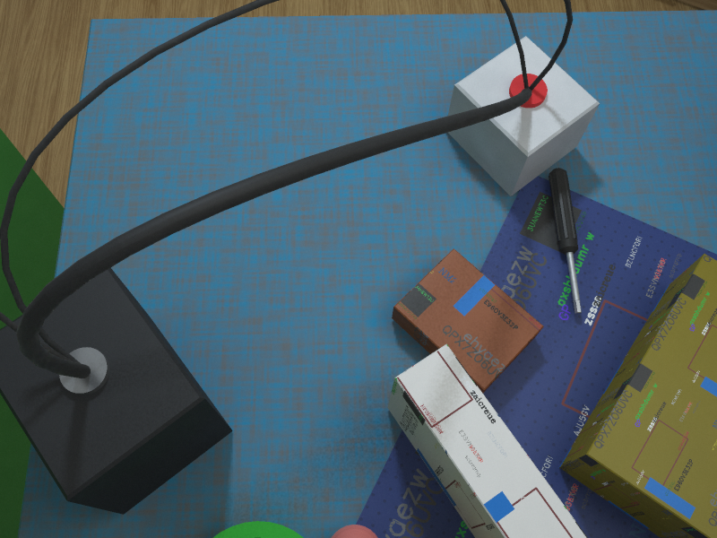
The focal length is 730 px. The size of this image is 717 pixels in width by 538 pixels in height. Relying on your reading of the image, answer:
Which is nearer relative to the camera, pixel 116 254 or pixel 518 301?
pixel 116 254

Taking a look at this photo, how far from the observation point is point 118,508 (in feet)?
1.585

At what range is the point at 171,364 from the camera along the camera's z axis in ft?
1.412

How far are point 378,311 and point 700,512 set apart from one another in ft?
0.836

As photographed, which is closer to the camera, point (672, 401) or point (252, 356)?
point (672, 401)

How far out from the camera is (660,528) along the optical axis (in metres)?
0.483

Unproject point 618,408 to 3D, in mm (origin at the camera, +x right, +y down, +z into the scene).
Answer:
(168, 90, 468)

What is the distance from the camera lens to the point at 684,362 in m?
0.479

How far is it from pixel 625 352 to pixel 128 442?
0.361 m

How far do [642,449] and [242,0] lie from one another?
1.448 m

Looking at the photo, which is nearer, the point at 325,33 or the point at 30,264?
the point at 325,33

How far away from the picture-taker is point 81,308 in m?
0.443

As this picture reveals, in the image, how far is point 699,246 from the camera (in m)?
0.587

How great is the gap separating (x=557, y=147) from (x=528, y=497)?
28.4cm

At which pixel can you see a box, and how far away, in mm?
(466, 318), 529 mm

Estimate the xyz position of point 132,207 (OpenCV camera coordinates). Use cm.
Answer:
(-18.5, -5.0, 59.5)

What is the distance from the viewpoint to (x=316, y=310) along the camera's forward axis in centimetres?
56.2

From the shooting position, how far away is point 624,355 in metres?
0.549
